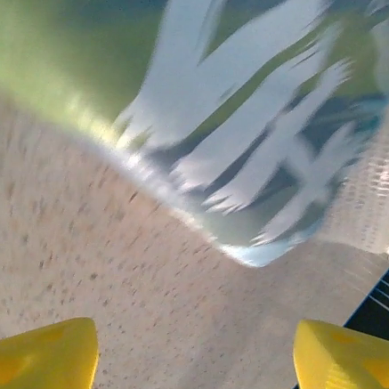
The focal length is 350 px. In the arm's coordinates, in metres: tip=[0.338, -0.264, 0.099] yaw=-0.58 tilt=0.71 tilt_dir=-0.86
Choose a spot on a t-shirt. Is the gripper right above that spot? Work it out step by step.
T-shirt: pixel (253, 148)
Spot straight below the gripper: (66, 193)
Error right in the image ≈ 0.074 m
Error up in the image ≈ 0.011 m
Image right, in the arm's axes = (cos(yaw), sin(yaw)) = (cos(-0.58), sin(-0.58)) = (0.836, -0.548)
Image up, in the arm's axes = (-sin(yaw), cos(yaw)) = (0.548, 0.836)
Move = error right × image right + error up × image up = 0.074 × (0.836, -0.548) + 0.011 × (0.548, 0.836) = (0.068, -0.031) m
New position = tip + move = (0.338, -0.264) + (0.068, -0.031) = (0.406, -0.295) m
Distance to move = √(0.068² + (-0.031)²) = 0.075 m
Lined up (within 0.02 m)? 0.075 ≥ 0.02, so no
